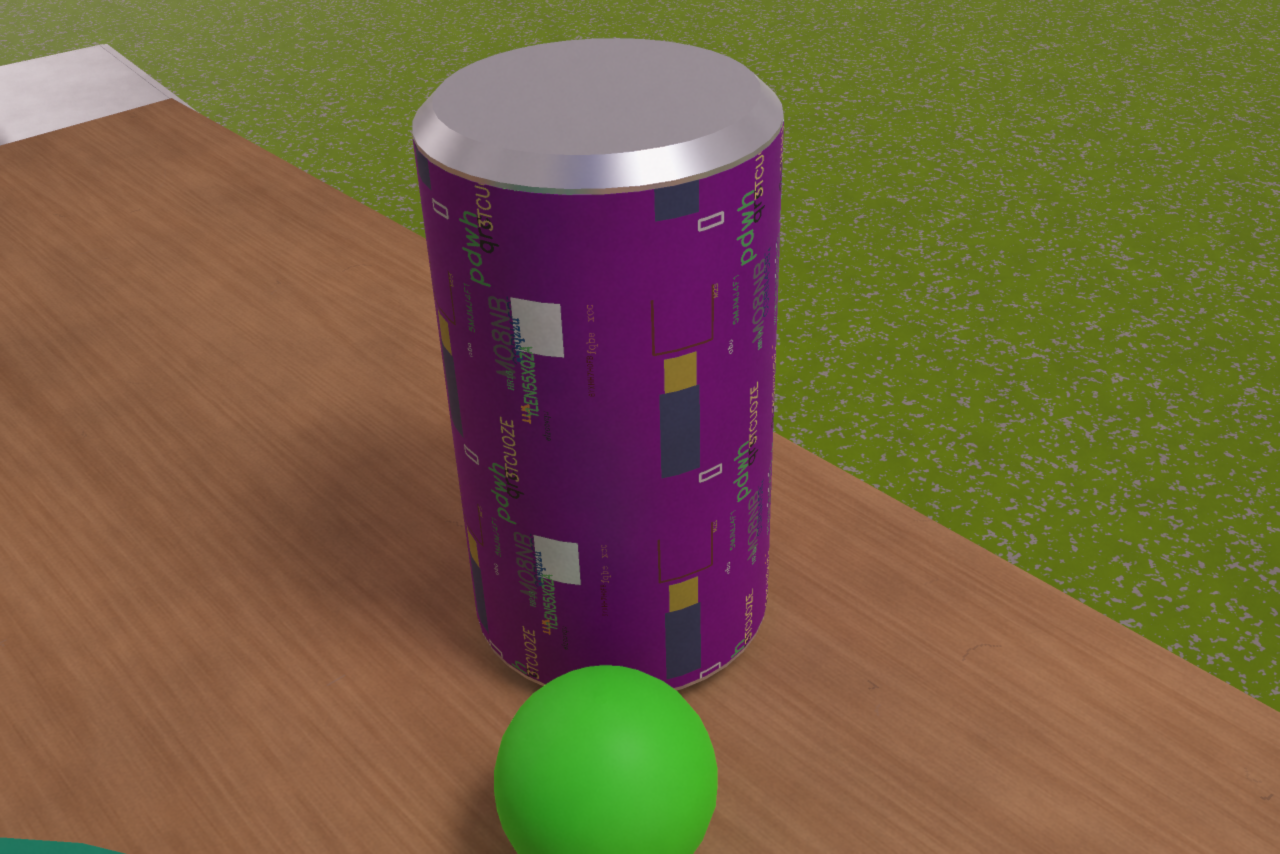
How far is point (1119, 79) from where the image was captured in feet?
9.53

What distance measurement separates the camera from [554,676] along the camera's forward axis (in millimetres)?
270

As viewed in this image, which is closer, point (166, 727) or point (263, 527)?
point (166, 727)

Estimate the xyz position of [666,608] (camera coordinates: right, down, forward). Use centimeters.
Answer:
(0.5, 3.6, 25.7)

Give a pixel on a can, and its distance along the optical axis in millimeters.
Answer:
(609,347), 221 millimeters

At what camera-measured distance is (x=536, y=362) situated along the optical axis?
0.23 m

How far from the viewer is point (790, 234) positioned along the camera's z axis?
2313 mm

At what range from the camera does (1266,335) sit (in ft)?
6.50

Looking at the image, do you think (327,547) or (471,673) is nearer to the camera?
(471,673)

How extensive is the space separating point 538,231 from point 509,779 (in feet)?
0.30

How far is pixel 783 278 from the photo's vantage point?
7.144ft

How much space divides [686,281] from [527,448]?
0.04 metres

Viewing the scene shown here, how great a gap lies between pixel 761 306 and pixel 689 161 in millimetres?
37

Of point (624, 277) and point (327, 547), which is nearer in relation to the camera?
point (624, 277)

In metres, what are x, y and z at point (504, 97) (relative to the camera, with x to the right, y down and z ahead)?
(-0.024, -0.058, 0.229)

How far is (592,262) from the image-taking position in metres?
0.21

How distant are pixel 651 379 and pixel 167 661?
13.7cm

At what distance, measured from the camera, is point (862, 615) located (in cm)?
29.4
